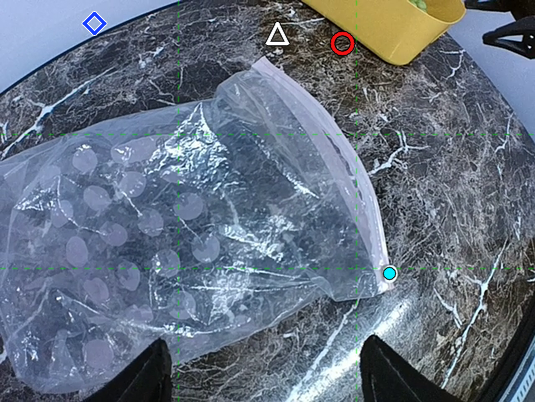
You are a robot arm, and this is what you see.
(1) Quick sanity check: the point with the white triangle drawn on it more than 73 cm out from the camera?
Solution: nope
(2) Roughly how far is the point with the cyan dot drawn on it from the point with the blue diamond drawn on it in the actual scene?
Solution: Around 49.2 cm.
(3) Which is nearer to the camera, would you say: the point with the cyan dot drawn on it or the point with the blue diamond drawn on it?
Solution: That's the point with the cyan dot drawn on it.
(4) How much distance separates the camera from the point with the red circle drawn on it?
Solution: Somewhere near 37.6 cm.
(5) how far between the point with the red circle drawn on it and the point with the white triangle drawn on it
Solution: 10.0 cm
